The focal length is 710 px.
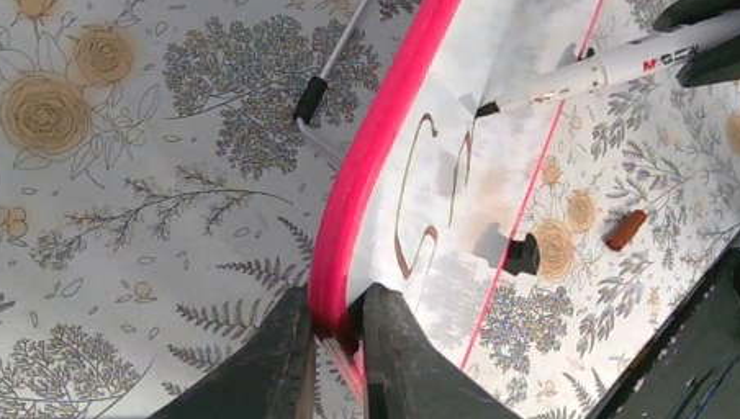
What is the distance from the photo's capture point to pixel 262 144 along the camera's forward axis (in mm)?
378

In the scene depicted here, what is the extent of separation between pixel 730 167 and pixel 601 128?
0.165m

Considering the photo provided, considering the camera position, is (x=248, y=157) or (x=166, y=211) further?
(x=248, y=157)

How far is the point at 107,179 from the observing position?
0.333 m

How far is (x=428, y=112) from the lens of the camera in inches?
5.86

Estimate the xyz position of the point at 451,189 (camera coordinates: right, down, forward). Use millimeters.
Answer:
(22, -6, 194)

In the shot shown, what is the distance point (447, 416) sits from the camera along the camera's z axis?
0.079 m

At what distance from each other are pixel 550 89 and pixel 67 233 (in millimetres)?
231

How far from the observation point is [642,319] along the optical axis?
1.723ft

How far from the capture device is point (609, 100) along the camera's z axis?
1.756 ft

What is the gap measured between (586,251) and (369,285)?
1.302 feet

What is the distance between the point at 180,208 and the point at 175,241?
0.055 ft

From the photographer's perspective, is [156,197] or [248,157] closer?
[156,197]

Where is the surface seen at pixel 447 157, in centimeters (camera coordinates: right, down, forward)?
(1.9, -1.3, 17.7)

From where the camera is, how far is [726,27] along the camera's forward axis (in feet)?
0.605

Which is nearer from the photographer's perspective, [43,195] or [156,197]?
[43,195]

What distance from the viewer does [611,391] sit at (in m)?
0.499

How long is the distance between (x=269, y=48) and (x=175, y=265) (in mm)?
131

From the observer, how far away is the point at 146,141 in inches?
13.60

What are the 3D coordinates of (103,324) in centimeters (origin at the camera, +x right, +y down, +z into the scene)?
(-12.4, 5.4, 32.4)

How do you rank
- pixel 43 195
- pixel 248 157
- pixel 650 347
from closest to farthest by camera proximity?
pixel 43 195 < pixel 248 157 < pixel 650 347

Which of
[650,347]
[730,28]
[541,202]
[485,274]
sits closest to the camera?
[730,28]

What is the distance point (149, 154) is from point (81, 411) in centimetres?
12.5
